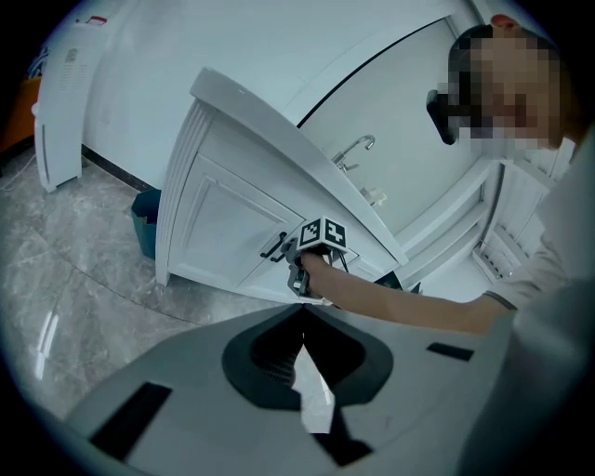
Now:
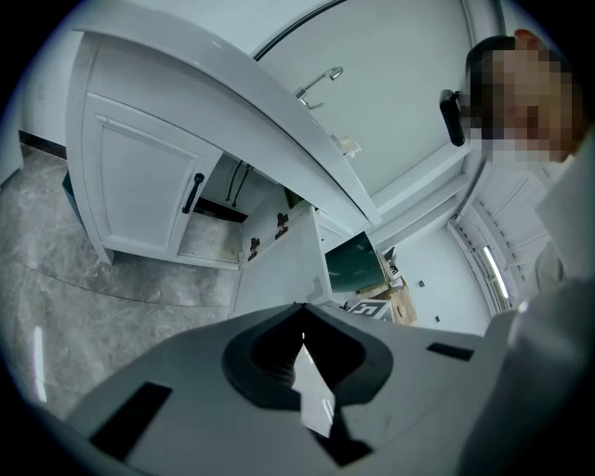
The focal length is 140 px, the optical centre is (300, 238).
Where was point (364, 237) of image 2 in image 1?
[393, 276]
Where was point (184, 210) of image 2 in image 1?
[263, 255]
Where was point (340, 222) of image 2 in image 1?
[372, 263]
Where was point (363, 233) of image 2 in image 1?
[392, 273]
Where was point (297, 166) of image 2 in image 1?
[350, 229]
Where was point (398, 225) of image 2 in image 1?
[423, 260]
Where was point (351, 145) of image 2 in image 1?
[379, 195]
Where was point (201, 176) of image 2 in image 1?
[284, 234]
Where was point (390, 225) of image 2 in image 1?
[414, 260]
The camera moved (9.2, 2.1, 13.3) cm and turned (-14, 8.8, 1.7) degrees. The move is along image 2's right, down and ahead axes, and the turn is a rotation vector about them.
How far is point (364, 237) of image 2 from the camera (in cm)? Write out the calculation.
In image 1: (393, 276)
Lens distortion: too large to triangulate
Depth by eye ≈ 78.7 cm
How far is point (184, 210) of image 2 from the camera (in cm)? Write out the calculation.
In image 1: (263, 255)
Lens distortion: too large to triangulate
Depth by eye ≈ 27.2 cm
